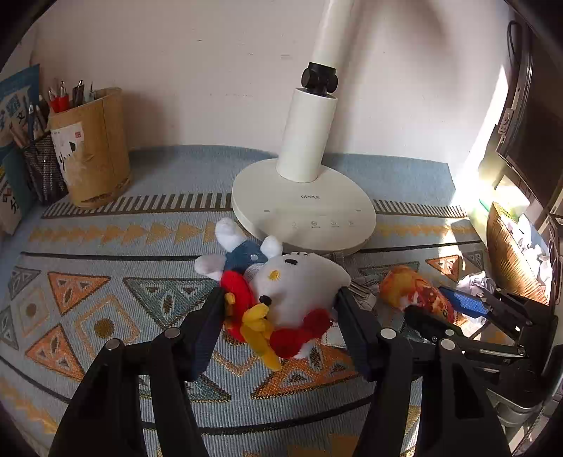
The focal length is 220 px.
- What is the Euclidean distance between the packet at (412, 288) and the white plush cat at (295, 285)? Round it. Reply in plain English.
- The segment joining the packet at (412, 288) and the white plush cat at (295, 285) has a length of 11 cm.
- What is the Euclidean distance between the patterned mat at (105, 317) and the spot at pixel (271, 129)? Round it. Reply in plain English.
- The segment joining the patterned mat at (105, 317) and the spot at pixel (271, 129) has a length of 27 cm.
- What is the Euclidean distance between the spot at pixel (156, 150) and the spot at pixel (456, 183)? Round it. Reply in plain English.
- The segment joining the spot at pixel (156, 150) and the spot at pixel (456, 183) has a length of 60 cm.
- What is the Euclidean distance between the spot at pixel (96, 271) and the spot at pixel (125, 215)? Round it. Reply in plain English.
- The segment joining the spot at pixel (96, 271) and the spot at pixel (125, 215) has a length of 7 cm.
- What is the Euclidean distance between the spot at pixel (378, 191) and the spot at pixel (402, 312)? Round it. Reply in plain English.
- The segment joining the spot at pixel (378, 191) and the spot at pixel (402, 312) has a length of 19 cm.
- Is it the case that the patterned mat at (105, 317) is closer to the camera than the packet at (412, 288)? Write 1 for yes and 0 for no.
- 1
